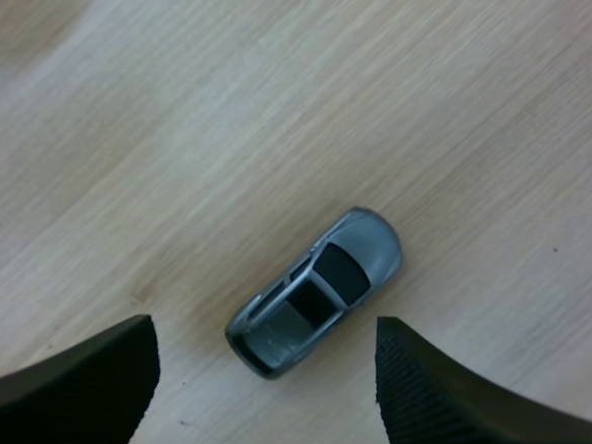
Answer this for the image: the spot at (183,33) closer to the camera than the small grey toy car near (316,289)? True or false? false
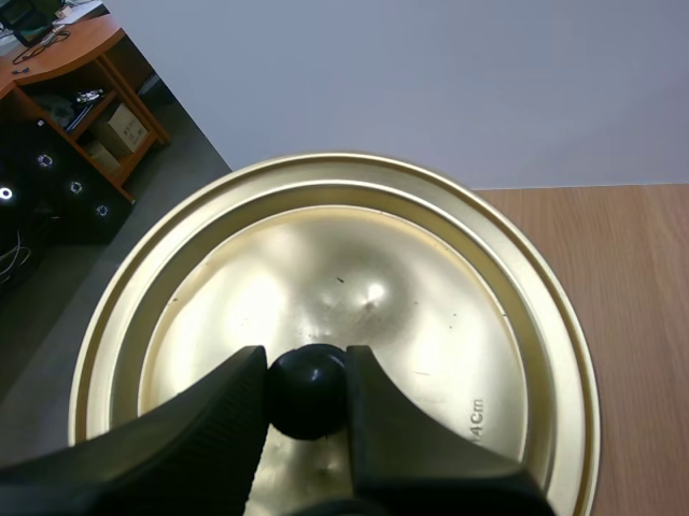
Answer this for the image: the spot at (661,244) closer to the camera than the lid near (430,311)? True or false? false
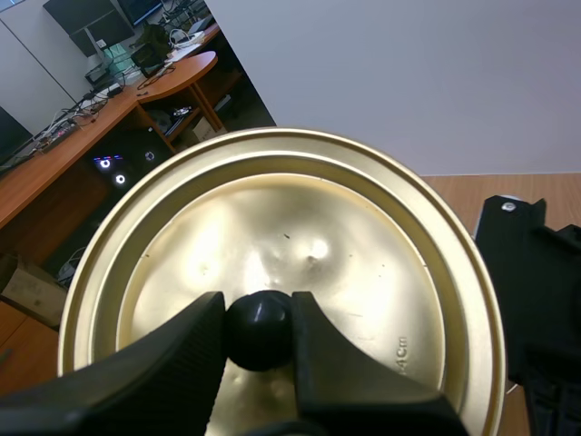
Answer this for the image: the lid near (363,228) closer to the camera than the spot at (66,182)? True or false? true
